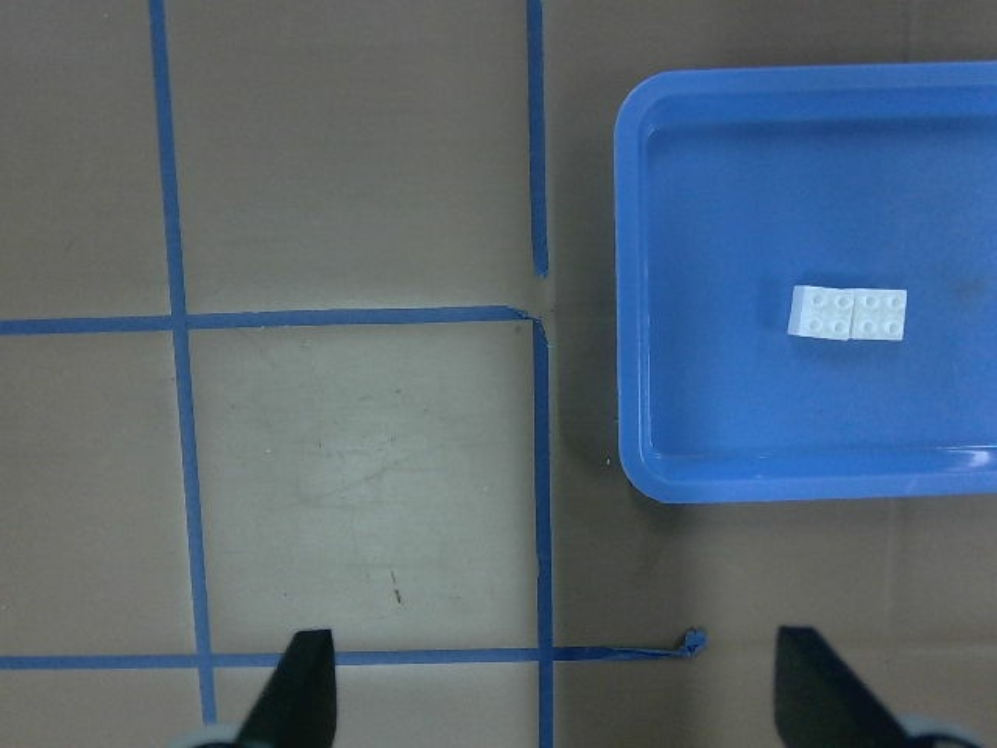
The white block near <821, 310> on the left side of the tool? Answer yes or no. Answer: no
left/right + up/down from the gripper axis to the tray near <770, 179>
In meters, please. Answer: 0.162 meters right, then 0.152 meters up
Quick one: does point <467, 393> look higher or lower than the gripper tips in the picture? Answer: higher
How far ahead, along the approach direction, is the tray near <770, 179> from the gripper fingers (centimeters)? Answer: about 32.5 centimeters
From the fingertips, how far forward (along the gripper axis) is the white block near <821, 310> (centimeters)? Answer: about 30.7 centimeters
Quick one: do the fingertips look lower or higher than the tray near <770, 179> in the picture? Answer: lower
